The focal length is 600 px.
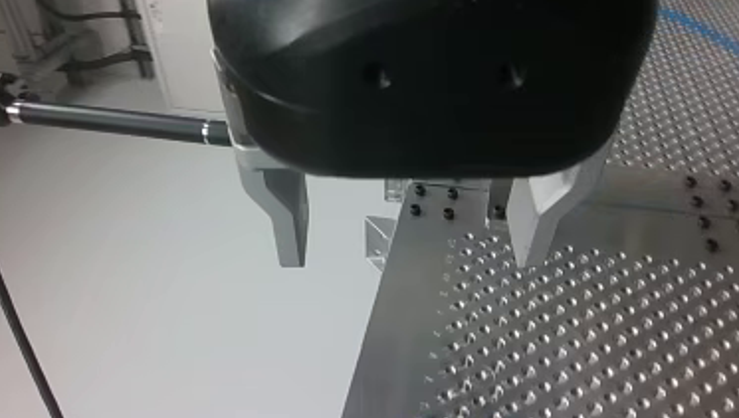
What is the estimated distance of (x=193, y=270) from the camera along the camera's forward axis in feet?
5.025

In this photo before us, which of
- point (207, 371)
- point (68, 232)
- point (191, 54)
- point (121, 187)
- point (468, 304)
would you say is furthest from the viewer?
point (191, 54)

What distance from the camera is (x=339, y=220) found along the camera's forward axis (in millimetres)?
1690

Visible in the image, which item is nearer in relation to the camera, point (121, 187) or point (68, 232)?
point (68, 232)

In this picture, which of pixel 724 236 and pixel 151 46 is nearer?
pixel 724 236

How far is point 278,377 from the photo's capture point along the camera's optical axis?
1273 millimetres

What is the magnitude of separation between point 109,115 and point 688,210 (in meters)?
0.636

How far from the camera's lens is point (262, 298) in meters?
1.457

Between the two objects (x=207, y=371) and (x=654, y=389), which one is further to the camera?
(x=207, y=371)

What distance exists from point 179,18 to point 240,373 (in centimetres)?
114.3

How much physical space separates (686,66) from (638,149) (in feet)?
0.738

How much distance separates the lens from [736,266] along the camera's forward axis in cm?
47.2

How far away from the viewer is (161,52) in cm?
194.4

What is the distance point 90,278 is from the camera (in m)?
1.507

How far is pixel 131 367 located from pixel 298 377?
0.361 meters

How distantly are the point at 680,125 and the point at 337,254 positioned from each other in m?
1.047

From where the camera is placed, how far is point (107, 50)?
7.304 ft

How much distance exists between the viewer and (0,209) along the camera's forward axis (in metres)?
1.733

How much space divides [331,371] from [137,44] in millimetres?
1492

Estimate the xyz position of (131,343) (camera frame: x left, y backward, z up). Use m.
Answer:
(0.531, -1.342, -0.301)

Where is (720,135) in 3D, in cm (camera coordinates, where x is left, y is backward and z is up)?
(-36.2, -62.7, 7.6)

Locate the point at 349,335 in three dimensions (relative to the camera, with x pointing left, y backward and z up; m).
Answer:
(0.045, -1.364, -0.289)

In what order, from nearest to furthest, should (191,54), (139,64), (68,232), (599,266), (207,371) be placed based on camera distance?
(599,266), (207,371), (68,232), (191,54), (139,64)
